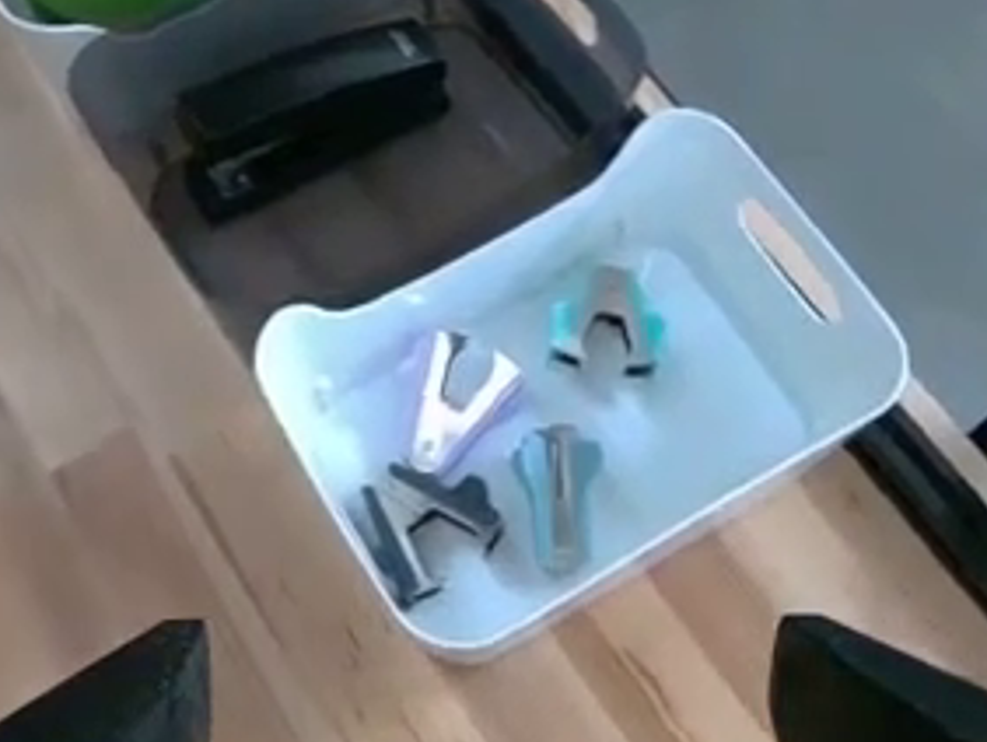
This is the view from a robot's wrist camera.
Question: To centre the black stapler by trimming the frame, which side should I trim, left or right?
Answer: right

Question: With pixel columns counted from the left edge, is the centre column minus the black stapler's column positive or negative?
Answer: positive

